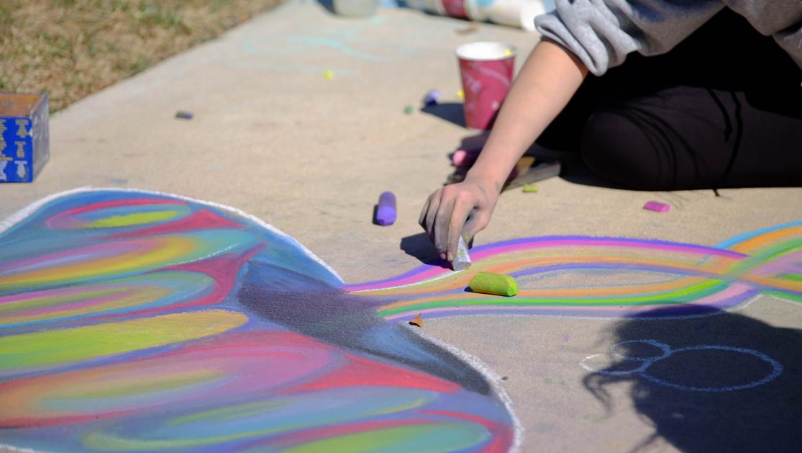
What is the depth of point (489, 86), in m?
3.148
